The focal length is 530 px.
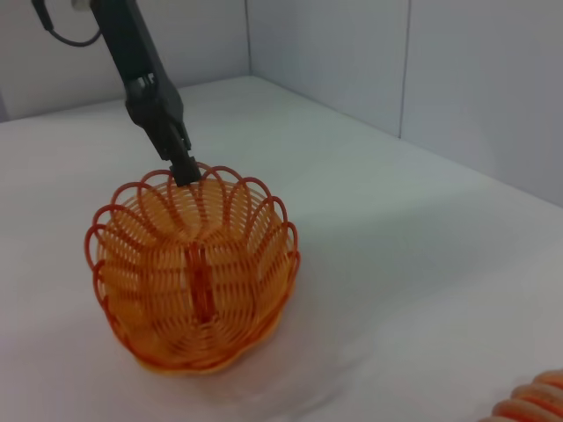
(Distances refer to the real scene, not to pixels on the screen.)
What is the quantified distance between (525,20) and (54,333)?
45.4 cm

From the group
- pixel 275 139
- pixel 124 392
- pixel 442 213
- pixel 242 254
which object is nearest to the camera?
pixel 124 392

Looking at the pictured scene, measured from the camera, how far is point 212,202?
1.407 feet

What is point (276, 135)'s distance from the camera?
0.696 m

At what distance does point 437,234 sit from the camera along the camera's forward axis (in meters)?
0.466

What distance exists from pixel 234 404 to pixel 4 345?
0.571 ft

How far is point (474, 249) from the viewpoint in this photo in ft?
1.450

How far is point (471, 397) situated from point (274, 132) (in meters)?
0.470

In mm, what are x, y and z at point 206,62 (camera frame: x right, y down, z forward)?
(-140, -258, 922)

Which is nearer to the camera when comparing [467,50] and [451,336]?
[451,336]

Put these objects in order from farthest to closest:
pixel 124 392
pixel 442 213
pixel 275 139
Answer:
1. pixel 275 139
2. pixel 442 213
3. pixel 124 392

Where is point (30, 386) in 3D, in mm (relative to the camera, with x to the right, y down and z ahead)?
(-160, 109, 335)

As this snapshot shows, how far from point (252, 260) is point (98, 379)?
0.440 ft

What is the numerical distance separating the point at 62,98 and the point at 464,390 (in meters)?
0.749

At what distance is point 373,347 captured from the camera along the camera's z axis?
349mm

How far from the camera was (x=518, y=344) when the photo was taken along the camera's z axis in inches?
13.59

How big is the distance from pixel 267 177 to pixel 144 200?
0.627ft

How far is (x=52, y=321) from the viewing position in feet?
1.282

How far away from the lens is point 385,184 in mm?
555

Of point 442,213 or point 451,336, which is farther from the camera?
point 442,213

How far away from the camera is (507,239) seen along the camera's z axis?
0.453 m

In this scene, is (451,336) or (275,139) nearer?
(451,336)

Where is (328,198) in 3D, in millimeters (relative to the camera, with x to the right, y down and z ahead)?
(41, -14, 535)
